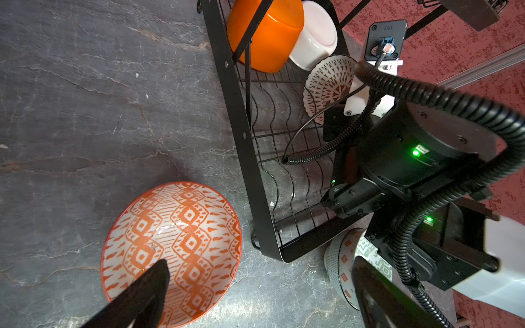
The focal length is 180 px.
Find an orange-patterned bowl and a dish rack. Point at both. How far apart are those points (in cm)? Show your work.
Orange-patterned bowl: pixel (175, 238), depth ≈ 20.9 cm
Dish rack: pixel (241, 127), depth ≈ 24.5 cm
Difference in the image plane ≈ 14.2 cm
Depth difference = 24.5 − 20.9 = 3.6 cm
Distance = √(difference in the image plane² + depth difference²) = √(14.2² + 3.6²) = 14.6 cm
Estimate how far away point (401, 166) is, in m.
0.136
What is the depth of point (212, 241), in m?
0.217
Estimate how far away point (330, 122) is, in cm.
26.5
